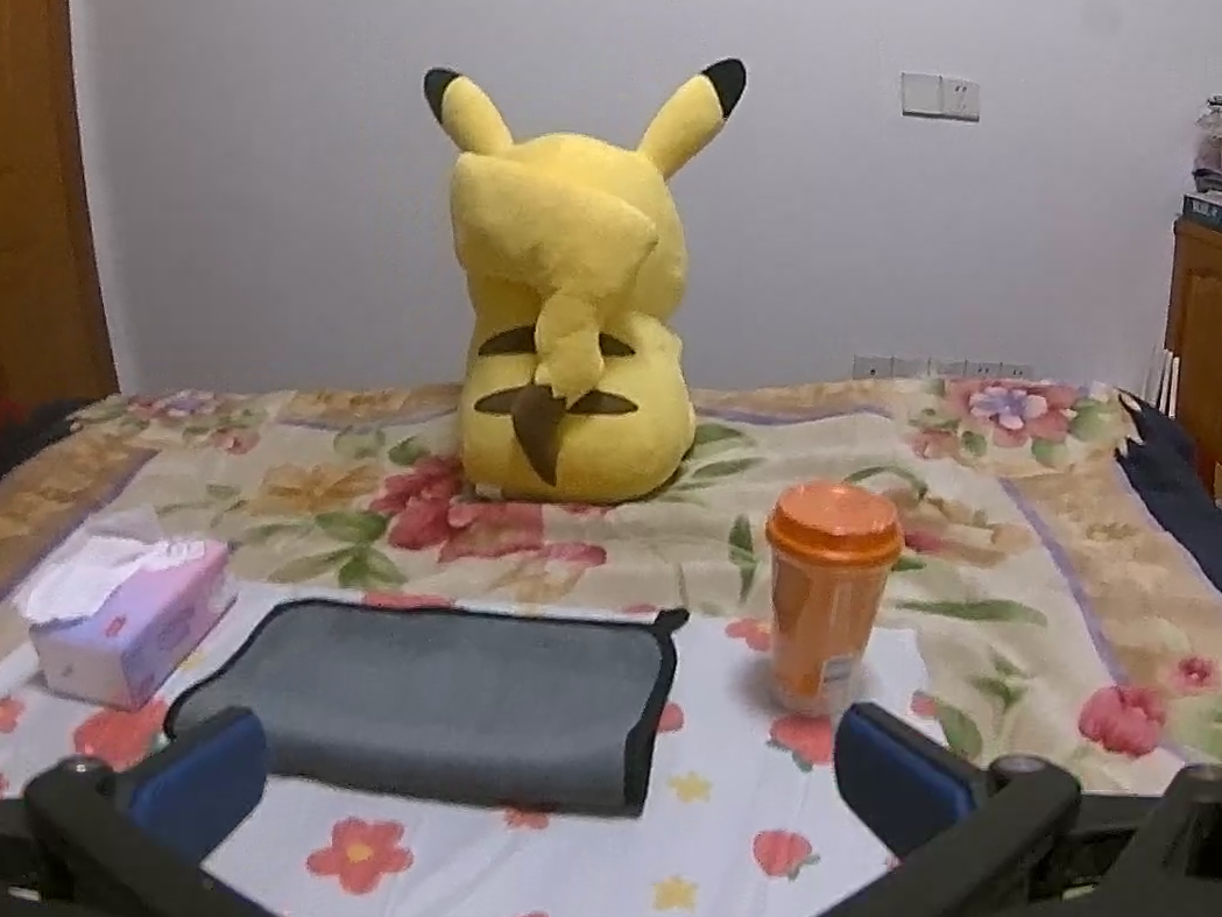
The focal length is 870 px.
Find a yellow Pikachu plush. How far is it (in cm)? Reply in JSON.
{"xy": [566, 227], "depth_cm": 74.1}
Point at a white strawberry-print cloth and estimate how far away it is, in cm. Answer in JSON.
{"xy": [741, 847], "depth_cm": 43.1}
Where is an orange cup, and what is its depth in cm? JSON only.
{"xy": [832, 537], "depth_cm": 46.8}
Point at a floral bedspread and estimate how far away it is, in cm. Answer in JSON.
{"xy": [1072, 632], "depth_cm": 60.7}
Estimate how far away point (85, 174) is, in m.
1.82
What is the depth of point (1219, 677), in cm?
52.3
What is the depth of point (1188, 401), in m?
1.51
